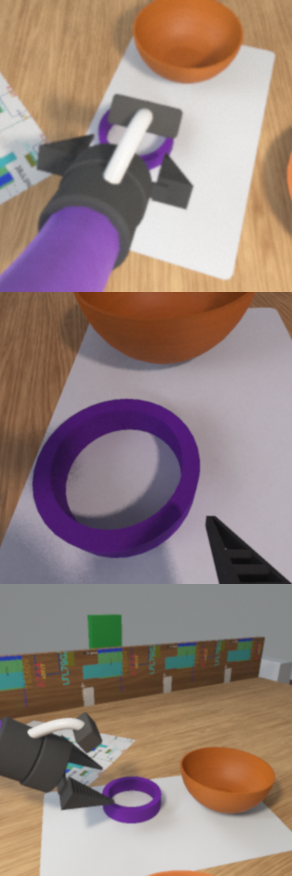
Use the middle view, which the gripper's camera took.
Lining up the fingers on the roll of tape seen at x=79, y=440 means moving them 0.03m to the left and 0.00m up.
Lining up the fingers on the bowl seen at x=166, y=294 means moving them 0.04m to the right and 0.11m up.
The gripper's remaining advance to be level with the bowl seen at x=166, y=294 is 0.22m.
